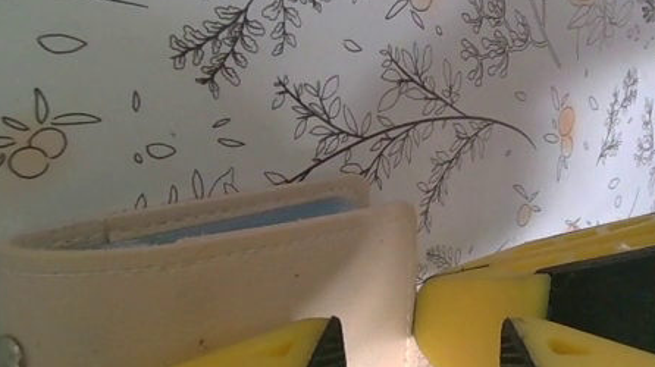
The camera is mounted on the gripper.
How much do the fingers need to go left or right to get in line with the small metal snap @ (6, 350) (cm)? 6.2 centimetres to the left
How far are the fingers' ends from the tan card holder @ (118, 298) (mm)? 49 millimetres
